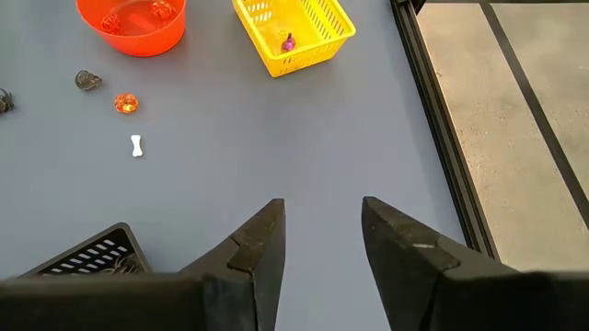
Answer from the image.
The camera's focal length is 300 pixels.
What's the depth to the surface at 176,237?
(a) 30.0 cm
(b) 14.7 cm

a

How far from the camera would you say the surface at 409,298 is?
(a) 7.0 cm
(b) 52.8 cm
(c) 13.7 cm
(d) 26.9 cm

a

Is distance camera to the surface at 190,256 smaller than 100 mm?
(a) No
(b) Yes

a

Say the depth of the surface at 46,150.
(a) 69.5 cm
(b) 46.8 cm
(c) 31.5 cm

c

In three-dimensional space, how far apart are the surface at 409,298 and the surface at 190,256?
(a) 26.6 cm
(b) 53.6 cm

a

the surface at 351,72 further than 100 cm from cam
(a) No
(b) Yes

a

